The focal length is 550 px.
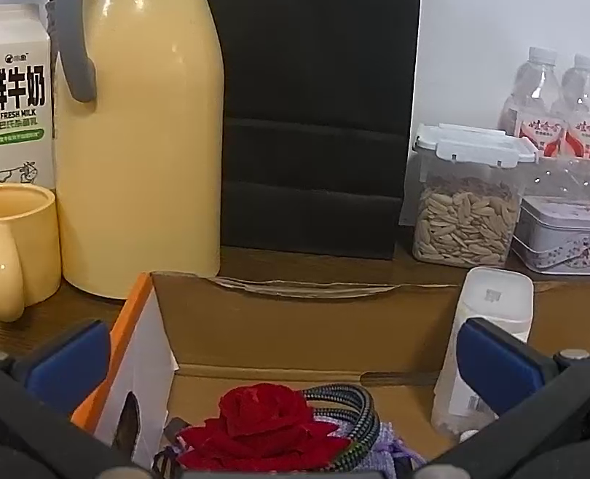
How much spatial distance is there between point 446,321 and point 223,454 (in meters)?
0.186

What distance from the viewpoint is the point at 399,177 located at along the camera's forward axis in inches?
20.10

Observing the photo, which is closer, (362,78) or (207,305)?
(207,305)

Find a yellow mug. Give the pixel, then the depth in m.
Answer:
[1, 244], 0.331 m

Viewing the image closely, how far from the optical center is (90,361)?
12.4cm

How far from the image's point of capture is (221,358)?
0.329 m

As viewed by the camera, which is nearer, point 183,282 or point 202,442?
point 202,442

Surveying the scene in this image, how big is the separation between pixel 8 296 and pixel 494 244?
426 millimetres

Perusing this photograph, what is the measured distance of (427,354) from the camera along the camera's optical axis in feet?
1.107

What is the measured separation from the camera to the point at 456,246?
0.516 m

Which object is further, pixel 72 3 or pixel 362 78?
pixel 362 78

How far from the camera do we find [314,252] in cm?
53.8

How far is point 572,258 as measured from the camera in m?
0.509

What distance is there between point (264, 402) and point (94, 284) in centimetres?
25.3

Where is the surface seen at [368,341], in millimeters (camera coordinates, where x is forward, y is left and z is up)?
(331, -45, -63)

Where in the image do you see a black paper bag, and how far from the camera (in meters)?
(315, 81), 0.491 meters

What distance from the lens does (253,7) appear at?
476 mm

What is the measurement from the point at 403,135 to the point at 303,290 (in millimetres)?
240

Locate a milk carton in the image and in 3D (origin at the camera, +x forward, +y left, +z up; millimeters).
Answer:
[8, 94], at (440, 265, 129)

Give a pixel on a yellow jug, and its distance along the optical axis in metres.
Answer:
(138,139), 0.376 metres

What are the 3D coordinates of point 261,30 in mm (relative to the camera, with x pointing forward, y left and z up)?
(482, 31, 195)
